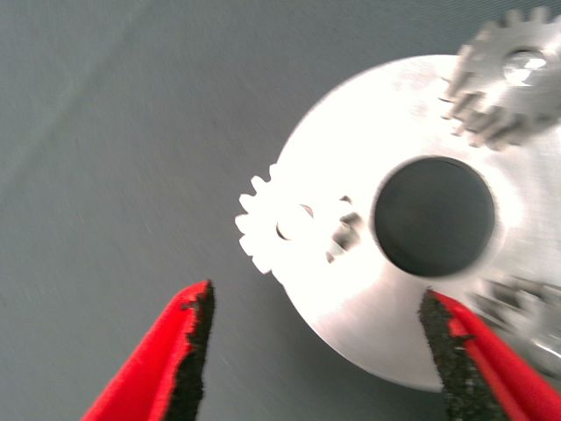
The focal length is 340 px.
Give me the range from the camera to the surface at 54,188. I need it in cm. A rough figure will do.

Around 17 centimeters.

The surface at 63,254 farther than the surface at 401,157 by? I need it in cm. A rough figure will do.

Around 3 centimeters.

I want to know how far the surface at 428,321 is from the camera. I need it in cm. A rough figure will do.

Around 9 centimeters.

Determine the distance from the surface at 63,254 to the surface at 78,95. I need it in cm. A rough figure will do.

Around 8 centimeters.

